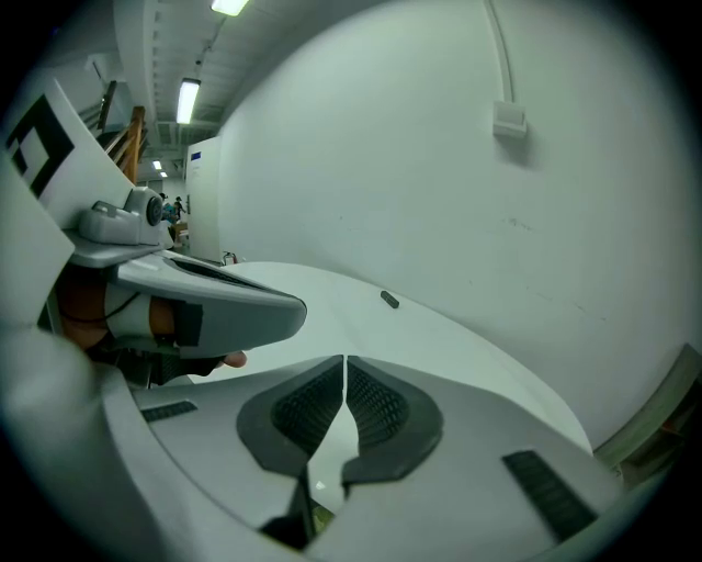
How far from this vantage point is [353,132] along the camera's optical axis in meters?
0.522

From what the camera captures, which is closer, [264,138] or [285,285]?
[285,285]

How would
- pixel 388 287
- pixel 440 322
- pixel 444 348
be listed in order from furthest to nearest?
1. pixel 388 287
2. pixel 440 322
3. pixel 444 348

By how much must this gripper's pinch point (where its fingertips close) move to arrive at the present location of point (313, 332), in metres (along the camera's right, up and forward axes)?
(-0.074, -0.069, 0.247)

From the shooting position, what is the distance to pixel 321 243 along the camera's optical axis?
75.2 centimetres

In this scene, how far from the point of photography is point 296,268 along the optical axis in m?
0.665

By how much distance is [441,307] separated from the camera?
1.578 feet

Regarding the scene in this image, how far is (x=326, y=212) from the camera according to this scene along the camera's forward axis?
0.698 m

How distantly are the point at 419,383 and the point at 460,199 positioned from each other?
1.633 feet

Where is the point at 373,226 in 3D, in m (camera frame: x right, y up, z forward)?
(0.086, 0.181, 0.575)

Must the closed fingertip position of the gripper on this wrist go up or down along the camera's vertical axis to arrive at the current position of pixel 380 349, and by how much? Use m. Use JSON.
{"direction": "down", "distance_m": 0.100}

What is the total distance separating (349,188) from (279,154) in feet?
2.090

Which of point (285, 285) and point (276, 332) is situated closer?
point (276, 332)

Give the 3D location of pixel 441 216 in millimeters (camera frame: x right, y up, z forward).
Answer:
(267, 175, 430)

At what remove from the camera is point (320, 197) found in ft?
2.295

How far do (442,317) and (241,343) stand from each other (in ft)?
1.730

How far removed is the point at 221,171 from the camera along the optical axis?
1718 millimetres

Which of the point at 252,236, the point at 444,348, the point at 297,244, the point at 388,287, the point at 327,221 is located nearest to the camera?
the point at 444,348

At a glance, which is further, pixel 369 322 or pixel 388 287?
pixel 388 287

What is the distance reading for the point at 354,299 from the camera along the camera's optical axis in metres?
0.507

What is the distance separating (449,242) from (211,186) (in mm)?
3024

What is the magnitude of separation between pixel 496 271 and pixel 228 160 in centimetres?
253.4

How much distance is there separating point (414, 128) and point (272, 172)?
0.886 meters

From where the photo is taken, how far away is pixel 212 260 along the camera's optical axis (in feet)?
7.332

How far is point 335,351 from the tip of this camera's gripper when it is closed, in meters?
0.228

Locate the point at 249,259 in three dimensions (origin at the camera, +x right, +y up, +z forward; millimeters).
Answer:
(-915, 161, 1380)

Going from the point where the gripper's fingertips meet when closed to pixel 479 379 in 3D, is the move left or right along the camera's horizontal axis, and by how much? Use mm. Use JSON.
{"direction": "right", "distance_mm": 279}
